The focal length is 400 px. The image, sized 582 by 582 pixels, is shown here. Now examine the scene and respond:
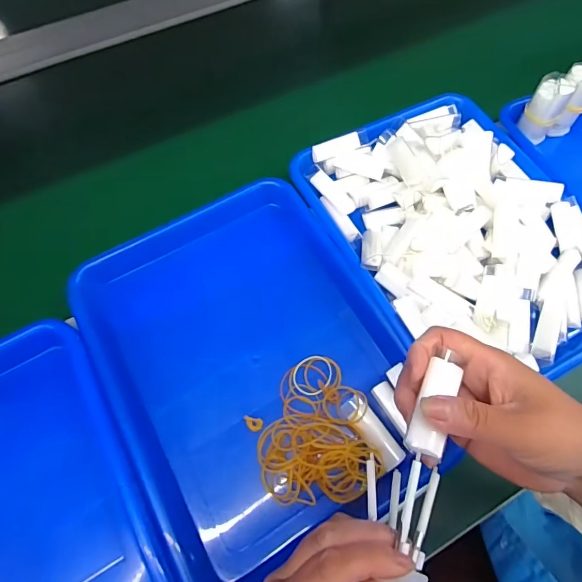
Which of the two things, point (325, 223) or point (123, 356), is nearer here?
point (123, 356)

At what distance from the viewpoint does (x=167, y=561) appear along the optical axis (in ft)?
0.989

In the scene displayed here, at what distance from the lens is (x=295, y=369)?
0.373m

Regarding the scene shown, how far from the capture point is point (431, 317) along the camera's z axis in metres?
0.355

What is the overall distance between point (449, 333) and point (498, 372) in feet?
0.115

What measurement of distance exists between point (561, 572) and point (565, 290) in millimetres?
243

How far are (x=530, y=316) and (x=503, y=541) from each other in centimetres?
19.0

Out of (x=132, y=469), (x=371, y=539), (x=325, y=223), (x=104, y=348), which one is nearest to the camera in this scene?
(x=371, y=539)

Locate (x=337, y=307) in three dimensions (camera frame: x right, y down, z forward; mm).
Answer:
(48, 17, 408)

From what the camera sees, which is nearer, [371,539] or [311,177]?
[371,539]

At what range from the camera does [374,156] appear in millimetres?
433

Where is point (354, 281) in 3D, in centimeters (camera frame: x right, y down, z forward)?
(6.4, -0.9, 39.4)

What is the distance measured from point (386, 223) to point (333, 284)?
0.091 m

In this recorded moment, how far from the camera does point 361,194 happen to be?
43.9 cm

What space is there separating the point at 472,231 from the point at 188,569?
1.268 ft

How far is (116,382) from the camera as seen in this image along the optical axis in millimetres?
360

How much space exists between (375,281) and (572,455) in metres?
0.209

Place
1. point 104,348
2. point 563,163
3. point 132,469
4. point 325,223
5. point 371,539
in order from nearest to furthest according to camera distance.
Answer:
point 371,539 → point 132,469 → point 104,348 → point 325,223 → point 563,163

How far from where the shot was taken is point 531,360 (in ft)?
1.096

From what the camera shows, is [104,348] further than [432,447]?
Yes

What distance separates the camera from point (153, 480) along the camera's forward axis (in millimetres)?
330

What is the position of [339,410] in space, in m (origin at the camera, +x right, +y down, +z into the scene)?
(0.044, 0.106, 0.358)

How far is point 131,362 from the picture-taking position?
15.07 inches
